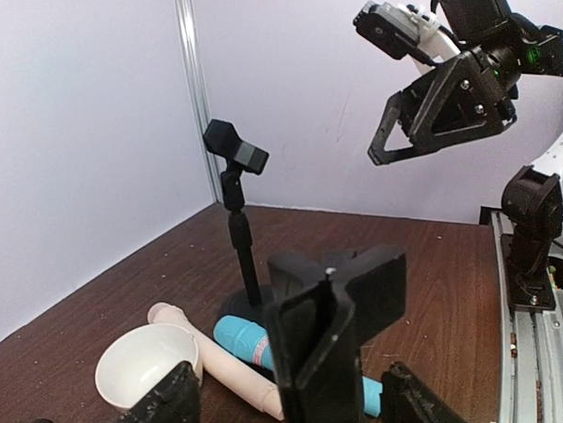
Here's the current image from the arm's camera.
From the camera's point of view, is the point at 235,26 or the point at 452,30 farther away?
The point at 235,26
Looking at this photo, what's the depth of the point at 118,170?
Approx. 64.6 cm
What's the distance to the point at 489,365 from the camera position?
Approx. 25.6 cm
